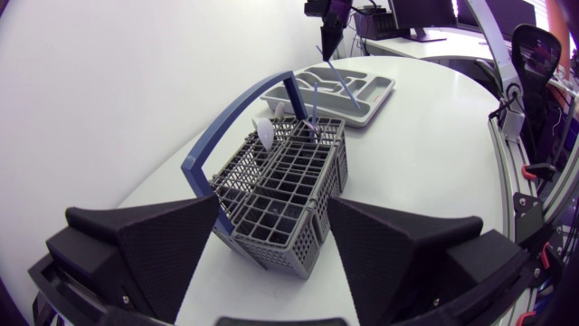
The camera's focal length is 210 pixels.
range to the spot at (290, 178) - 24.3 centimeters
larger camera distance the spot at (226, 148) or the spot at (223, 115) - the spot at (226, 148)
the spot at (270, 185) or the spot at (415, 169) nearer camera - the spot at (270, 185)
estimated depth of the spot at (215, 101) - 75.3 centimeters
